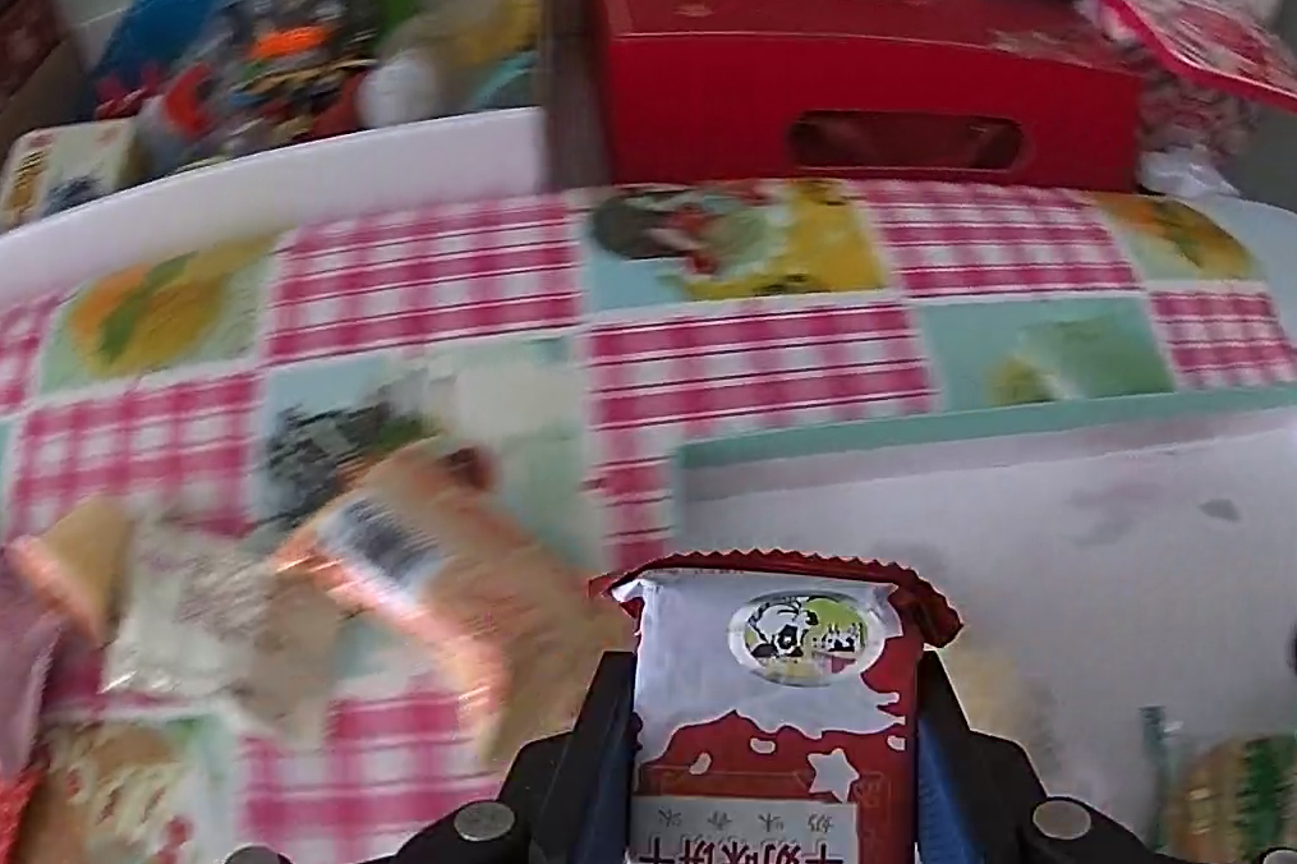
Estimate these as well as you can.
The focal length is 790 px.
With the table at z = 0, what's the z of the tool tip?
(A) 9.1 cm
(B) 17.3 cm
(A) 9.1 cm
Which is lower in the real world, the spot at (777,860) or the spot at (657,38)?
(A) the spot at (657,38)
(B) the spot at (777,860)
(A) the spot at (657,38)
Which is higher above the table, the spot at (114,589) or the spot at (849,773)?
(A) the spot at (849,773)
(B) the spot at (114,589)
(A) the spot at (849,773)
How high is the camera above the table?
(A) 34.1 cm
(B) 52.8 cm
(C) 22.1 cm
(C) 22.1 cm
